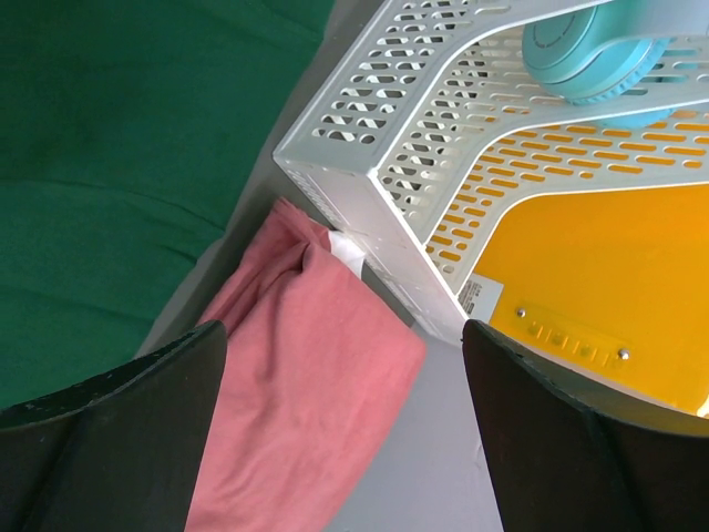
- how far away is the white slotted plastic rack at pixel <377, 122> from the camera in this shot
Roughly is fine. Answer in a sentence.
- The white slotted plastic rack at pixel <377, 122> is at a depth of 10 in.
- Is the spot at pixel <11, 274> nearer than 20 in to the camera or not?
- yes
- quick q: the spot at pixel <430, 213> under 20 in from the cam?
- yes
- Could you estimate how far the folded coral pink t-shirt at pixel <299, 377> is from the camera? Roughly is fine. Answer in a sentence.
- The distance from the camera to the folded coral pink t-shirt at pixel <299, 377> is 12 in.
- Given the spot at pixel <650, 37> and the spot at pixel <295, 446>, return the one closer to the camera. Answer in a sentence.
- Depth-wise, of the spot at pixel <650, 37> and the spot at pixel <295, 446>, the nearer is the spot at pixel <650, 37>.
